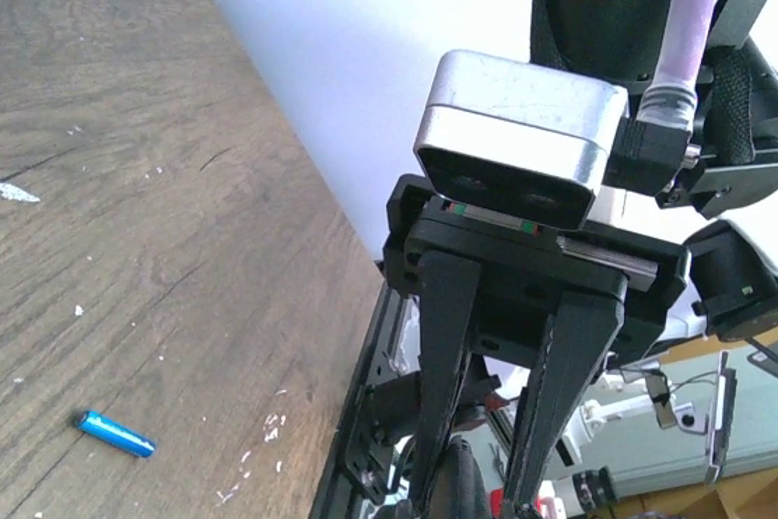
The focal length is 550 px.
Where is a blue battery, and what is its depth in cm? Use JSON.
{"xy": [91, 423], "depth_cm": 28.8}
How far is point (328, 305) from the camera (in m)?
0.600
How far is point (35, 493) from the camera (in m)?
0.258
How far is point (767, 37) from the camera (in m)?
0.626
